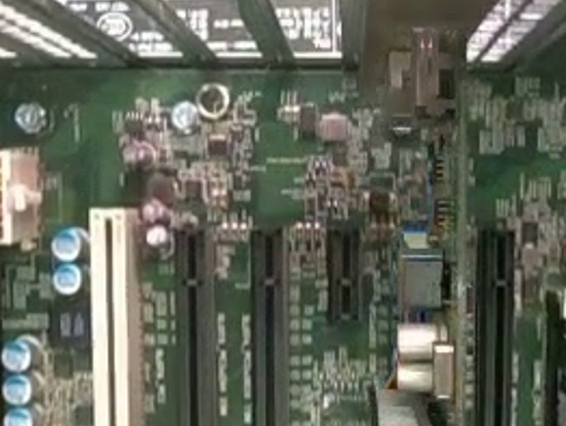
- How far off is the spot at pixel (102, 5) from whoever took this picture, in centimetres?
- I'd say 17.3 centimetres.
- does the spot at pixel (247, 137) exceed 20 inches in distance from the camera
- No.
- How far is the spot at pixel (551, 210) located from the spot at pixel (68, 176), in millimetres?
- Best guess: 132 millimetres.
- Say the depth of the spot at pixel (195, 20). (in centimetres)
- Around 18.4 centimetres.
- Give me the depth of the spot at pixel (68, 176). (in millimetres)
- The spot at pixel (68, 176) sits about 240 millimetres away.
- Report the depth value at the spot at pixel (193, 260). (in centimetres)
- Close to 23.3 centimetres.
